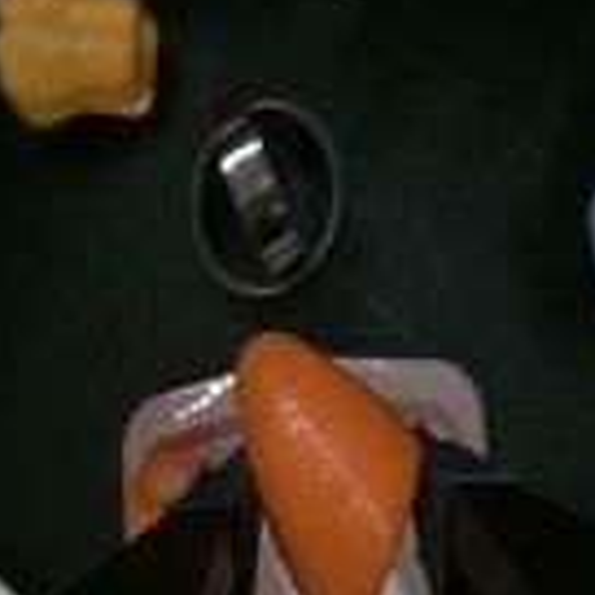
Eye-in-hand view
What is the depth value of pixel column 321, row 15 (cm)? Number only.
31.0
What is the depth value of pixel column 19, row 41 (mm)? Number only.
286
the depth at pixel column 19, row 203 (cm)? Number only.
32.1
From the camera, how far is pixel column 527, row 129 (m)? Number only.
0.289
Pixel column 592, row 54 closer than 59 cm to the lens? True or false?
true
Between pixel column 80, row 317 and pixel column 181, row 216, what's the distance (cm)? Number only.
5.7
